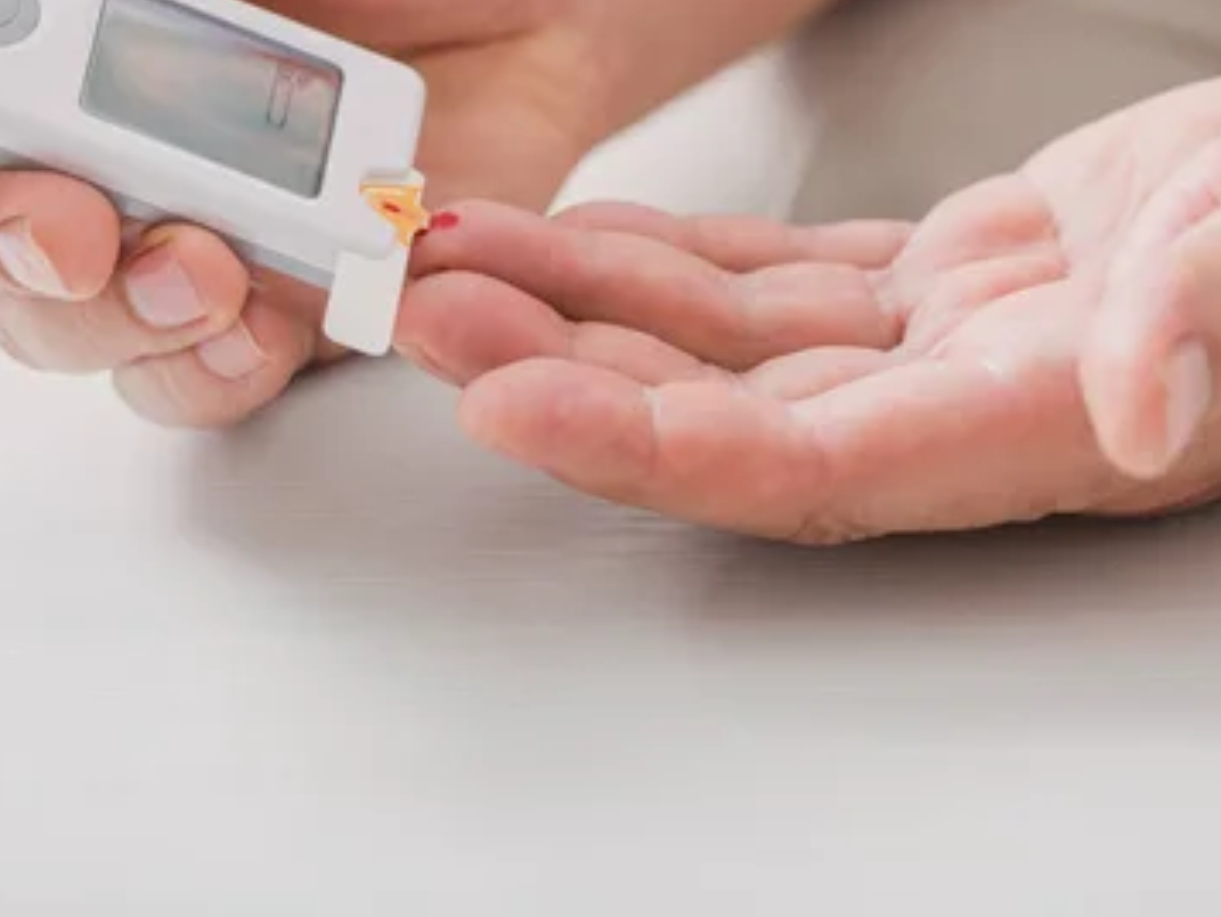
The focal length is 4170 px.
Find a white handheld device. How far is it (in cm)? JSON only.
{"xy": [114, 87], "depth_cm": 59.2}
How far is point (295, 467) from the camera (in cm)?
62.5
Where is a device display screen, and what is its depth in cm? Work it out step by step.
Position in the image: (213, 90)
Edge pixels: (97, 39), (330, 145)
Size in the image = √((330 - 97)² + (145 - 39)²) = 256 px
Physical size ≈ 3.7 cm
Distance from the camera = focal length · physical size / size in the image = 4170 · 3.7 / 256 = 60.3 cm
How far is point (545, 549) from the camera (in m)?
0.59
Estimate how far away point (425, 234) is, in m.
0.62
